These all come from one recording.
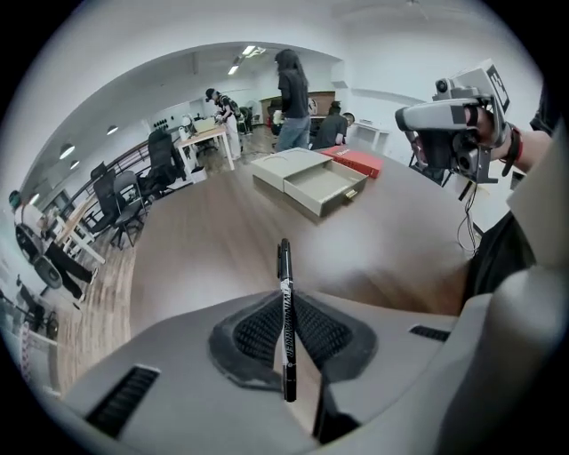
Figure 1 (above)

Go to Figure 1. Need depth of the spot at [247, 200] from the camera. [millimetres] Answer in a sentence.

The camera's distance to the spot at [247, 200] comes out to 362 mm.

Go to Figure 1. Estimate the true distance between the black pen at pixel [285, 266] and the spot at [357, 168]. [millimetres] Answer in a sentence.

Taking depth into account, the black pen at pixel [285, 266] and the spot at [357, 168] are 509 mm apart.

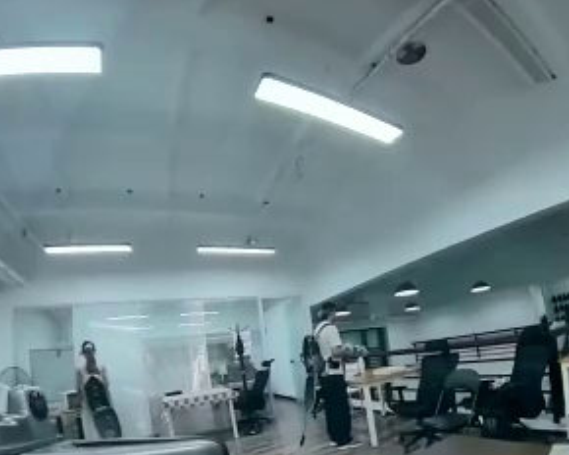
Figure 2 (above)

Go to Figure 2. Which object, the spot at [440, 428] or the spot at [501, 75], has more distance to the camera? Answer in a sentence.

Measured from the camera, the farther of the spot at [440, 428] and the spot at [501, 75] is the spot at [501, 75].

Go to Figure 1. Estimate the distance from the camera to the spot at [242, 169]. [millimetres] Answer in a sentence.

The spot at [242, 169] appears at a camera distance of 502 mm.

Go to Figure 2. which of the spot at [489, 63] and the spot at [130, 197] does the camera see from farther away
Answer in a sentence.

Depth comparison of the spot at [489, 63] and the spot at [130, 197]: the farther is the spot at [130, 197].

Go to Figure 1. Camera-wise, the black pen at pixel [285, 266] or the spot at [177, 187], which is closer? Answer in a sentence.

Of the spot at [177, 187] and the black pen at pixel [285, 266], the one nearer the lens is the black pen at pixel [285, 266].

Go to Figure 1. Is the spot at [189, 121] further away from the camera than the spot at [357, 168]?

Yes

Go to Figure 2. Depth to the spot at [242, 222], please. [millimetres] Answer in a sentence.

The range from the camera to the spot at [242, 222] is 5324 mm.

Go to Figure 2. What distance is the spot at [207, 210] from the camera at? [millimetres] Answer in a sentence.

Measured from the camera, the spot at [207, 210] is 4826 mm away.

